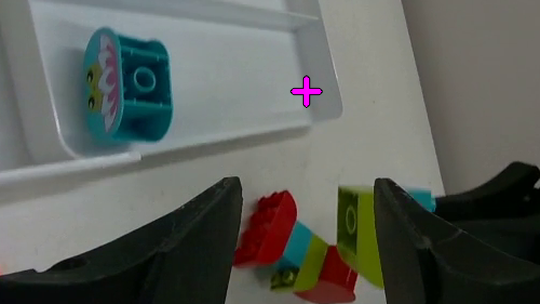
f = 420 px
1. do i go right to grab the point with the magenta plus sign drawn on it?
no
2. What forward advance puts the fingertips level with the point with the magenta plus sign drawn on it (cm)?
22.5 cm along the approach axis.
